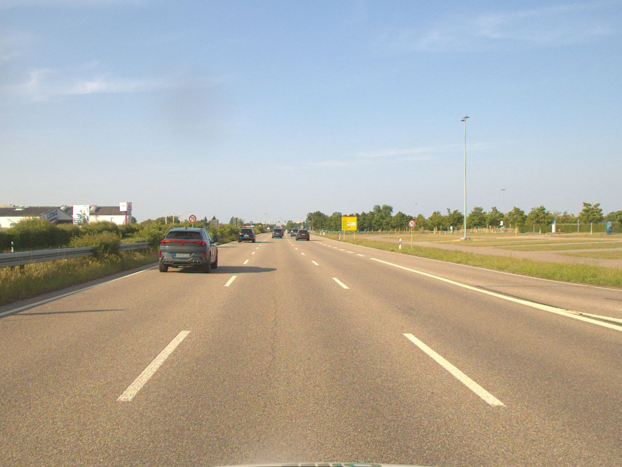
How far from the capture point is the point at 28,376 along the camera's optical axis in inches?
258

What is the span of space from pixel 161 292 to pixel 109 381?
30.6 feet

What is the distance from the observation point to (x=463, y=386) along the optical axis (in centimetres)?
640

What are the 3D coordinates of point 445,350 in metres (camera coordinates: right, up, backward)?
(1.76, -1.46, -8.27)

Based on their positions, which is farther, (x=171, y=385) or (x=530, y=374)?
(x=530, y=374)

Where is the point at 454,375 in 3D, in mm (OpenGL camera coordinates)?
(1563, -1470, -6878)

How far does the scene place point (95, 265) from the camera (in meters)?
21.0

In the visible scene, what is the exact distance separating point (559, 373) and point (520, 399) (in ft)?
4.39

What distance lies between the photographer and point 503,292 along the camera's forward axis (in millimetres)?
17106

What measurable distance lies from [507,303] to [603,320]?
2.97 m

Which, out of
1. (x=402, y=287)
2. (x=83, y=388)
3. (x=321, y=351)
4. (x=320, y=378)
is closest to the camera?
(x=83, y=388)

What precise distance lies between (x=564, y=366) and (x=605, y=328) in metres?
3.53

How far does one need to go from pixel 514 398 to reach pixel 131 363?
419 cm

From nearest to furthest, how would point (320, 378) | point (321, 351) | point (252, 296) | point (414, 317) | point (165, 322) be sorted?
point (320, 378), point (321, 351), point (165, 322), point (414, 317), point (252, 296)

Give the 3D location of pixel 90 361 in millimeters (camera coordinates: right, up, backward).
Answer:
(-2590, -1431, -7324)

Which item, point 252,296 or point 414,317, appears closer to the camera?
point 414,317

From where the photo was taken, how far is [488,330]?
9.97 meters

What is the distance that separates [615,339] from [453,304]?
183 inches

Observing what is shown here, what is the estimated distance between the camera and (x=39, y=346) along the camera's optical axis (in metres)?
8.20

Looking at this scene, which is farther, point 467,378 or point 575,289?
point 575,289

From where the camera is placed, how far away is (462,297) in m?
15.2

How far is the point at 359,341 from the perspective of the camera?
8.85 meters

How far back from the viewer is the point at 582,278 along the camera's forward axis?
2193 centimetres
